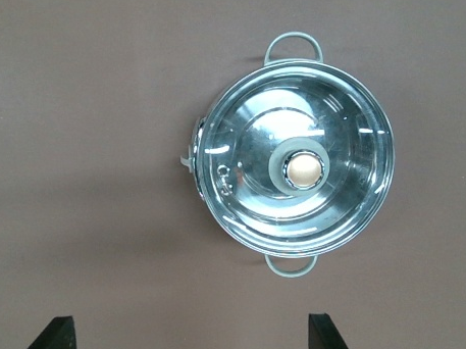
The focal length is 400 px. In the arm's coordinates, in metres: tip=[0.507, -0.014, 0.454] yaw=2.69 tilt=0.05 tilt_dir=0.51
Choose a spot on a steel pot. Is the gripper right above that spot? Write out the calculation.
Steel pot: pixel (290, 160)
Where the gripper would land: (214, 182)
Error right in the picture ≈ 0.085 m
Error up in the picture ≈ 0.036 m
Picture right, in the arm's axes = (cos(yaw), sin(yaw)) = (cos(2.69), sin(2.69)) = (-0.900, 0.436)
Picture up, in the arm's axes = (-sin(yaw), cos(yaw)) = (-0.436, -0.900)
Move = error right * picture right + error up * picture up = 0.085 * (-0.900, 0.436) + 0.036 * (-0.436, -0.900) = (-0.092, 0.005) m
New position = tip + move = (0.507, -0.014) + (-0.092, 0.005) = (0.415, -0.009) m
Length of the move = sqrt((-0.092)^2 + 0.005^2) = 0.092 m
Lined up (within 0.02 m)? 0.092 >= 0.02, so no
